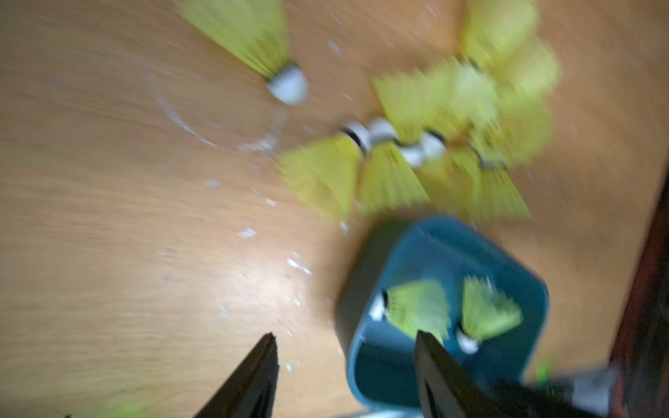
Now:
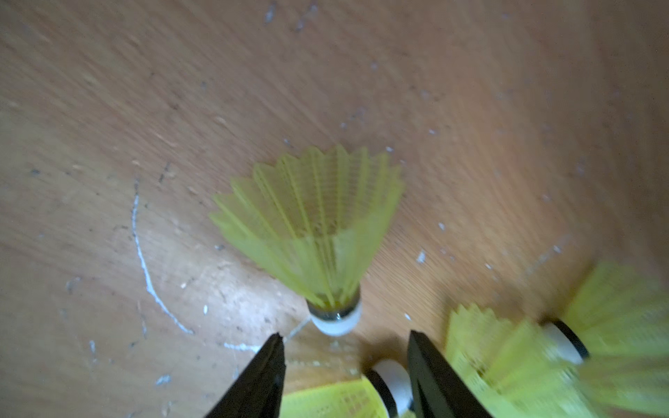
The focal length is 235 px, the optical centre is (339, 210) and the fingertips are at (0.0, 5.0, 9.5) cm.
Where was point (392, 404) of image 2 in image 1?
[360, 142]
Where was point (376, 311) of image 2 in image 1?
[324, 98]
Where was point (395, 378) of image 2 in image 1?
[357, 128]
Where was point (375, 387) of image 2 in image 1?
[347, 133]
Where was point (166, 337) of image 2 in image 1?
[201, 151]
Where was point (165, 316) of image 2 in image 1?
[194, 137]
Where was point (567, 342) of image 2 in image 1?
[469, 64]
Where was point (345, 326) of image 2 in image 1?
[294, 90]
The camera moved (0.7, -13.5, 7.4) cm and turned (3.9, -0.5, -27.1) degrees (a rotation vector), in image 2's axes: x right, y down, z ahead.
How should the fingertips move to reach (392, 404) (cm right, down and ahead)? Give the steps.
In image 1: (360, 142)
Lens distortion: small
Corrected for the turn = (360, 142) rotated by (-3.9, 0.5, 27.1) degrees = (386, 176)
Shift in y = 176 - 404 = -228 px
Pixels from centre = 176 - 210 = -34 px
Depth = (focal length * move down - pixels from centre * move ahead) / shift = (235 * (-13.5) - (-34) * 7.4) / (-228) = (-3172.5 - (-251.6)) / (-228) = -2920.9 / (-228) = 12.8 cm
Right of the camera ~ 2.9 cm
Down from the camera ~ 9.9 cm
Offset = (right, down, depth) - fingertips = (2.9, 9.9, 12.8) - (0.0, 5.0, 9.5) = (2.9, 4.9, 3.3) cm
Between the fingers? no
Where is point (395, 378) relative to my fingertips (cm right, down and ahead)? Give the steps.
In image 1: (357, 128)
Lens distortion: small, but non-square pixels can throw off triangulation
Estimated depth ~ 13.8 cm
Right of the camera ~ 3.3 cm
Down from the camera ~ 9.3 cm
Offset = (right, down, depth) - fingertips = (3.3, 9.3, 13.8) - (0.0, 5.0, 9.5) = (3.3, 4.3, 4.3) cm
Between the fingers? no
